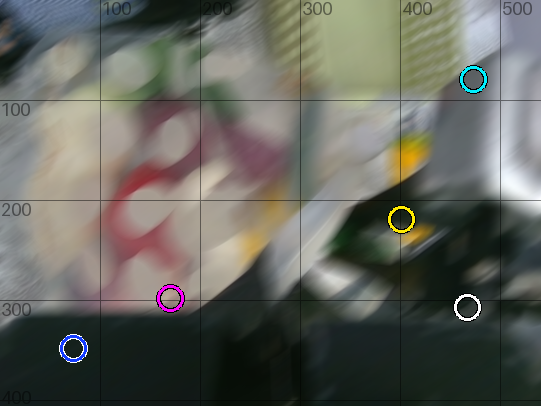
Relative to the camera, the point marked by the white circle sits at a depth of 0.139 metres.
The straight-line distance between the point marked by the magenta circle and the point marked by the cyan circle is 0.163 metres.
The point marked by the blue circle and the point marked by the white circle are 0.145 metres apart.
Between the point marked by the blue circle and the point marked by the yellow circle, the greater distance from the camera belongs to the point marked by the yellow circle.
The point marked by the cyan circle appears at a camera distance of 0.095 metres.
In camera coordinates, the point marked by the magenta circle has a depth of 0.188 metres.
